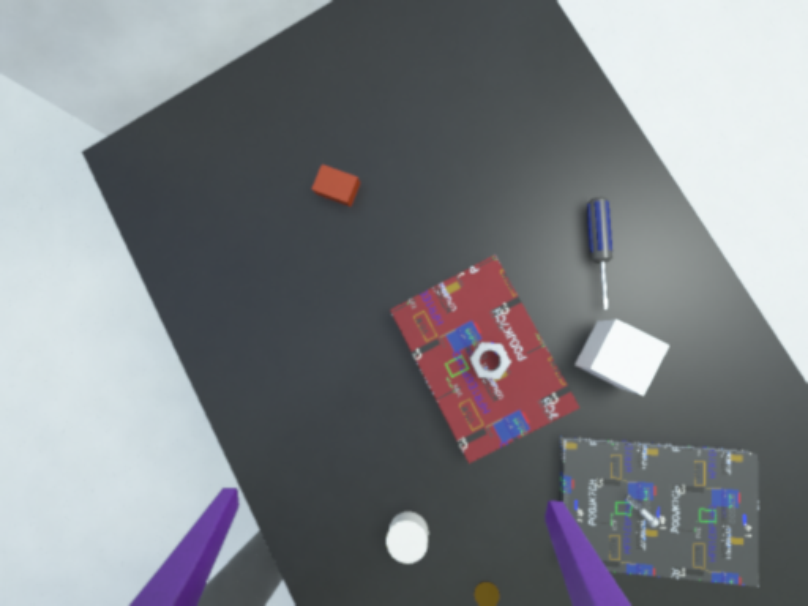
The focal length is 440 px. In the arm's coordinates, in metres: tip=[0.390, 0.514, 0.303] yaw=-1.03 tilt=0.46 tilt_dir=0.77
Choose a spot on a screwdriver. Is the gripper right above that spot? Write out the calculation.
Screwdriver: at (600, 237)
Where the gripper would land: (432, 384)
Offset right in the image ≈ 0.157 m
Offset up in the image ≈ 0.152 m
Image right, in the arm's axes = (cos(yaw), sin(yaw)) = (cos(-1.03), sin(-1.03)) = (0.515, -0.857)
Image up, in the arm's axes = (-sin(yaw), cos(yaw)) = (0.857, 0.515)
Move = offset right × image right + offset up × image up = 0.157 × (0.515, -0.857) + 0.152 × (0.857, 0.515) = (0.211, -0.056) m
New position = tip + move = (0.390, 0.514) + (0.211, -0.056) = (0.601, 0.458) m
Length of the move = √(0.211² + (-0.056)²) = 0.218 m
Lined up (within 0.02 m)? 0.218 ≥ 0.02, so no
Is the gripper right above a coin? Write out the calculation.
Coin: at (486, 594)
Where the gripper would land: (432, 384)
Offset right in the image ≈ 0.061 m
Offset up in the image ≈ -0.203 m
Image right, in the arm's axes = (cos(yaw), sin(yaw)) = (cos(-1.03), sin(-1.03)) = (0.515, -0.857)
Image up, in the arm's axes = (-sin(yaw), cos(yaw)) = (0.857, 0.515)
Move = offset right × image right + offset up × image up = 0.061 × (0.515, -0.857) + (-0.203) × (0.857, 0.515) = (-0.143, -0.157) m
New position = tip + move = (0.390, 0.514) + (-0.143, -0.157) = (0.247, 0.357) m
Length of the move = √((-0.143)² + (-0.157)²) = 0.212 m
Lined up (within 0.02 m)? 0.212 ≥ 0.02, so no
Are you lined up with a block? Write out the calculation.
Block: at (622, 355)
Where the gripper would land: (432, 384)
Offset right in the image ≈ 0.168 m
Offset up in the image ≈ 0.039 m
Image right, in the arm's axes = (cos(yaw), sin(yaw)) = (cos(-1.03), sin(-1.03)) = (0.515, -0.857)
Image up, in the arm's axes = (-sin(yaw), cos(yaw)) = (0.857, 0.515)
Move = offset right × image right + offset up × image up = 0.168 × (0.515, -0.857) + 0.039 × (0.857, 0.515) = (0.120, -0.124) m
New position = tip + move = (0.390, 0.514) + (0.120, -0.124) = (0.510, 0.390) m
Length of the move = √(0.120² + (-0.124)²) = 0.173 m
Lined up (within 0.02 m)? 0.173 ≥ 0.02, so no
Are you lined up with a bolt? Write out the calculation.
Bolt: at (643, 512)
Where the gripper would land: (432, 384)
Offset right in the image ≈ 0.200 m
Offset up in the image ≈ -0.105 m
Image right, in the arm's axes = (cos(yaw), sin(yaw)) = (cos(-1.03), sin(-1.03)) = (0.515, -0.857)
Image up, in the arm's axes = (-sin(yaw), cos(yaw)) = (0.857, 0.515)
Move = offset right × image right + offset up × image up = 0.200 × (0.515, -0.857) + (-0.105) × (0.857, 0.515) = (0.013, -0.225) m
New position = tip + move = (0.390, 0.514) + (0.013, -0.225) = (0.403, 0.289) m
Length of the move = √(0.013² + (-0.225)²) = 0.225 m
Lined up (within 0.02 m)? 0.225 ≥ 0.02, so no
